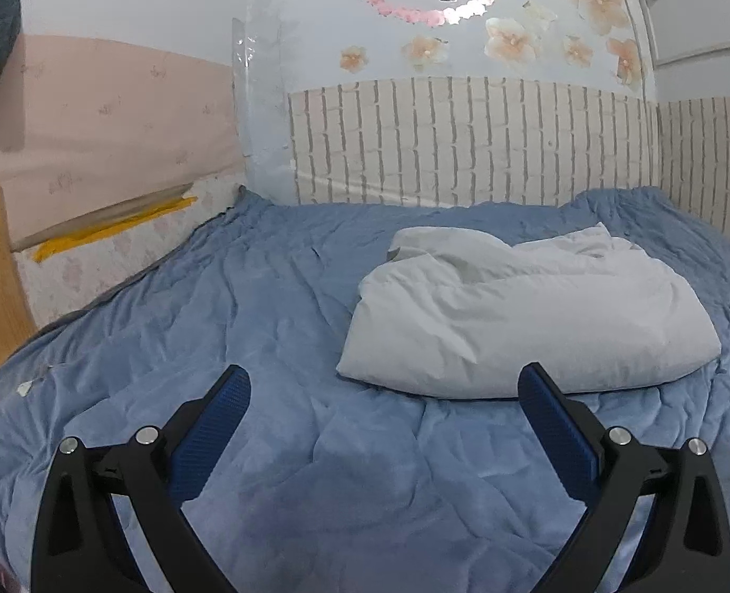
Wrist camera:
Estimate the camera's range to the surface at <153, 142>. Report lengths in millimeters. 895 millimeters
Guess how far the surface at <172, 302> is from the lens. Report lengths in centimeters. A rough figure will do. 63 centimeters
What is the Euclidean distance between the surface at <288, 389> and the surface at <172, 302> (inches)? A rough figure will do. 17 inches
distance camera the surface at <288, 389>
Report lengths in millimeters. 379 millimeters
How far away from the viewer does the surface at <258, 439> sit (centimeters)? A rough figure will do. 31 centimeters
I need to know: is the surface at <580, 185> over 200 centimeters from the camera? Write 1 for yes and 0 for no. 0
